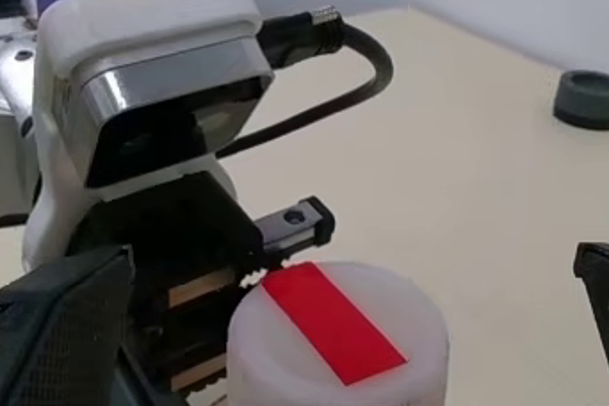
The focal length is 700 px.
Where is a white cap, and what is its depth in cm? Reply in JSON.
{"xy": [337, 376], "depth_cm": 11.5}
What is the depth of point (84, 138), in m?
0.15
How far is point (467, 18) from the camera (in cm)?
84.1
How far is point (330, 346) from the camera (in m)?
0.12
